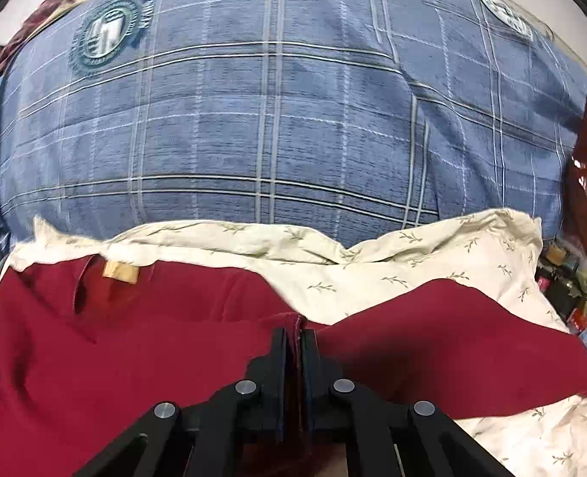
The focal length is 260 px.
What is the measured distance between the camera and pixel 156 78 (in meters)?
0.240

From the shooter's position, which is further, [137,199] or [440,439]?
[137,199]

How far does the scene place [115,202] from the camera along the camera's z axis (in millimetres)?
279

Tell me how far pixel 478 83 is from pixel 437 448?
36.7 centimetres

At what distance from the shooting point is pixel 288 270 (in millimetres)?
270

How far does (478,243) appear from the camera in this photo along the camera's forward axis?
0.239 m

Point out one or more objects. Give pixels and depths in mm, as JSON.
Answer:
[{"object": "cream cloth", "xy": [455, 264], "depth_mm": 235}, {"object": "red garment", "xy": [113, 349], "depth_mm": 154}, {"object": "label", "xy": [120, 270], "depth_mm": 235}, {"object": "blue plaid quilt", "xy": [263, 122], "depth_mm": 255}]

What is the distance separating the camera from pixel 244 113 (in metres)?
0.253

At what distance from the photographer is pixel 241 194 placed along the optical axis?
275mm

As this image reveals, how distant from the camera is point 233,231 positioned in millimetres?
284

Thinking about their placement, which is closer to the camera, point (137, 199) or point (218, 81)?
point (218, 81)

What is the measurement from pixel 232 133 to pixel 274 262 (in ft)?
0.480

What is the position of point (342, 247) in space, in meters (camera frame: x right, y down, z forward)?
(0.052, 0.010, 0.277)

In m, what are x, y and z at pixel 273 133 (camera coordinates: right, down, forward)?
(-0.020, -0.110, 0.257)

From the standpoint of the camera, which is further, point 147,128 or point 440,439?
point 147,128

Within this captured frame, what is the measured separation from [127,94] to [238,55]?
0.482ft

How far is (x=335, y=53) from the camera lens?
226 millimetres

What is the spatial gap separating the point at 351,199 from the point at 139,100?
277 millimetres
